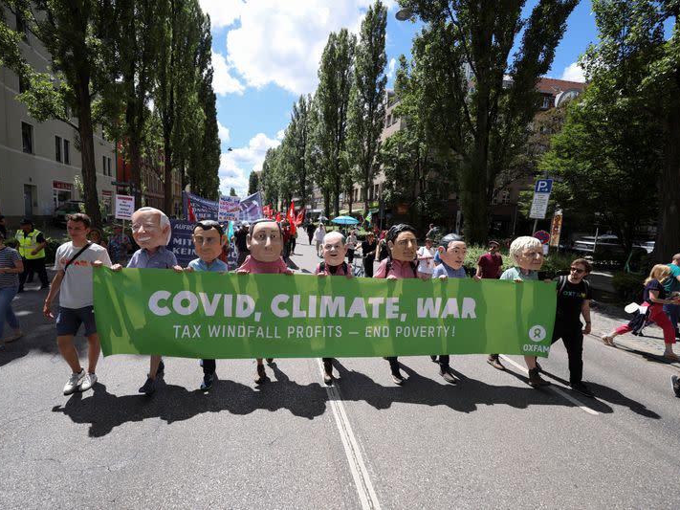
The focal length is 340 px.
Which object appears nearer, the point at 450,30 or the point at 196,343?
the point at 196,343

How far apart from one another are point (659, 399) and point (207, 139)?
130ft

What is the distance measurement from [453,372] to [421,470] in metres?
2.22

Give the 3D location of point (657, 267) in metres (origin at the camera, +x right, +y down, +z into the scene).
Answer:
(5.24, 0.21, 5.83)

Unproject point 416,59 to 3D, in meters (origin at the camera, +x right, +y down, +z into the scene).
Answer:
(3.49, -8.97, 15.74)

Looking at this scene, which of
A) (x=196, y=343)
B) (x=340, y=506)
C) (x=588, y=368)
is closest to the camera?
(x=340, y=506)

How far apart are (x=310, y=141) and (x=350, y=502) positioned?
42.0m

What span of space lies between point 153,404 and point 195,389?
0.46 metres

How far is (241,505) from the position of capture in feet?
7.51

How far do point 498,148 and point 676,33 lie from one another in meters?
8.43

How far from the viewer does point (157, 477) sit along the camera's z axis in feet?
8.12

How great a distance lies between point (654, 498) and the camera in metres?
2.66

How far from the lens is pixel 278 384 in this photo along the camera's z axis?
13.4 ft

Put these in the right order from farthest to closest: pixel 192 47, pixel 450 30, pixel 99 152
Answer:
pixel 99 152, pixel 192 47, pixel 450 30

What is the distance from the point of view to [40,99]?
12650 millimetres

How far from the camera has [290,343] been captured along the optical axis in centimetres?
390

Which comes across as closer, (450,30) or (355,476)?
(355,476)

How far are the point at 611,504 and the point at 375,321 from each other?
7.87 ft

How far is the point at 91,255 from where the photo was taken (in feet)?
11.7

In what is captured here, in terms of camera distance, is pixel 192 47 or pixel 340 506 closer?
pixel 340 506

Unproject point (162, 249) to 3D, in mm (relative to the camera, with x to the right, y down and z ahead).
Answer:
(-2091, -66, 3883)

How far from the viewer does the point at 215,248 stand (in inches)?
151

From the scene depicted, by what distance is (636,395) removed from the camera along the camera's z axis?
446 cm
